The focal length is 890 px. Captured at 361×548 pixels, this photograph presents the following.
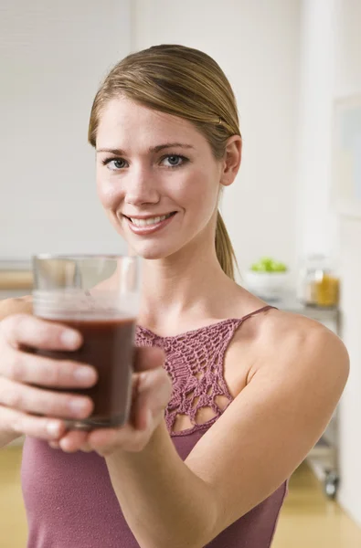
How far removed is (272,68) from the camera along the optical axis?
5.16m

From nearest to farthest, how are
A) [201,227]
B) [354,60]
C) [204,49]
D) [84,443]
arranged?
[84,443], [201,227], [354,60], [204,49]

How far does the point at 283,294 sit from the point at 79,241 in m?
1.29

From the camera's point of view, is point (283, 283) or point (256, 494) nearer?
point (256, 494)

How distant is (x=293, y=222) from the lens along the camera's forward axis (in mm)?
5273

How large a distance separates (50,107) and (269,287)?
1.68m

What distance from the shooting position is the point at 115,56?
527 centimetres

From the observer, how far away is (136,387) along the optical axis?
2.71 ft

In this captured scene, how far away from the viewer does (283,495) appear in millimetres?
1456

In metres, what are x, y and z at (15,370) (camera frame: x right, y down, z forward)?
(-0.14, 0.08, 0.76)

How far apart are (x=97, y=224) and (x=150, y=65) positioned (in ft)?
12.9

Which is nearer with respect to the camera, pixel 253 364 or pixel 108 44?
pixel 253 364

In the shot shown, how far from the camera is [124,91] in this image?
1430mm

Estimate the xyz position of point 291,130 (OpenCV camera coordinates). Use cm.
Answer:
(64, -84, 521)

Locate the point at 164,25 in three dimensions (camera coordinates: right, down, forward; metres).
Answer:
(-0.09, -1.43, 5.14)

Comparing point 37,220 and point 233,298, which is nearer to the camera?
point 233,298

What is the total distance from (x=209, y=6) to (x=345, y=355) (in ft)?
13.2

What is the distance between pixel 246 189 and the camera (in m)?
5.20

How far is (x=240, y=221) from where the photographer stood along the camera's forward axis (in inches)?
205

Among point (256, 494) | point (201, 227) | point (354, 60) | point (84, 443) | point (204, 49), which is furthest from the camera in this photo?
point (204, 49)

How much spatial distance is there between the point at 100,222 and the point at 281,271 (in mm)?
1204

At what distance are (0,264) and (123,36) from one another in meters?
1.51

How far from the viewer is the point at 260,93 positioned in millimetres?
5168
